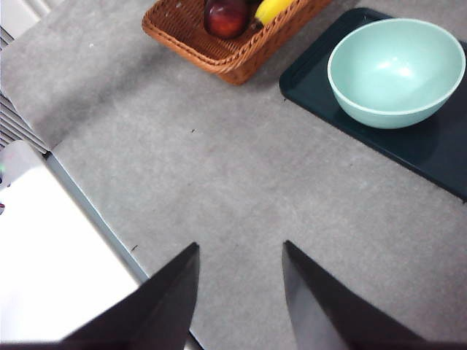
> Is the bowl seen at 398,69 to the gripper's left or to its right?
Right
> If I'm looking through this camera, how far away is the bowl seen at 398,69?
36.9 cm
